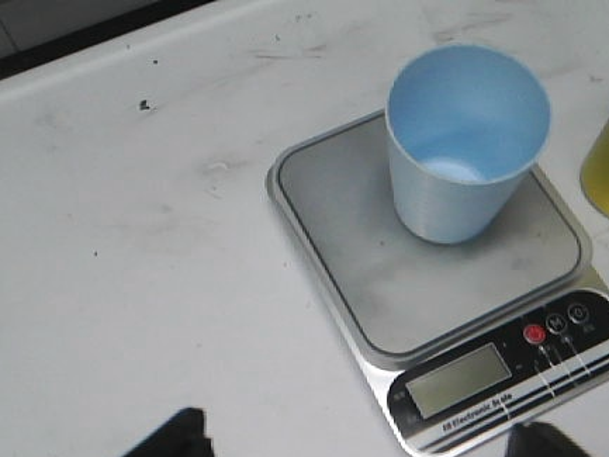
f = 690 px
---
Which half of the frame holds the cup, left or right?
right
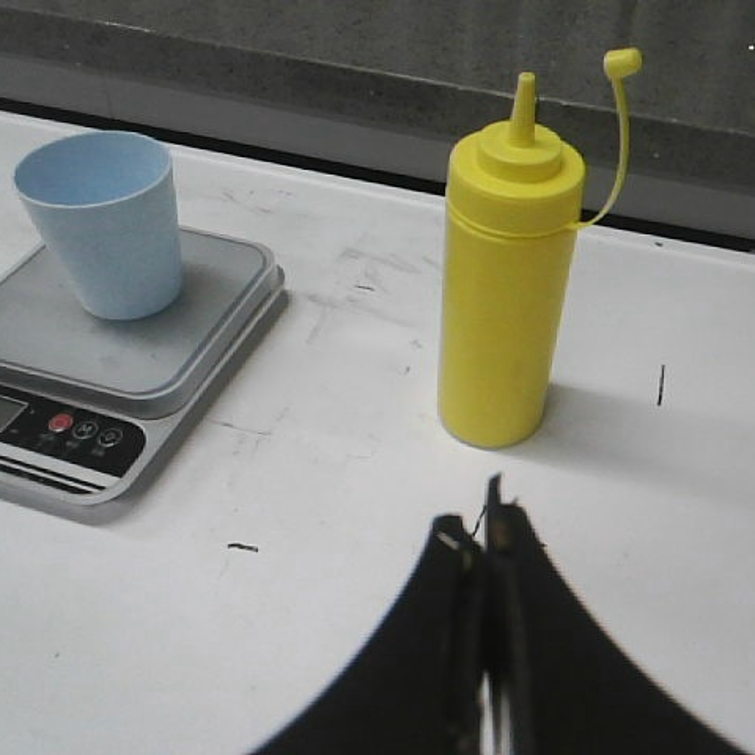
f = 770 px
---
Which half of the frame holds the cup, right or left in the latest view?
left
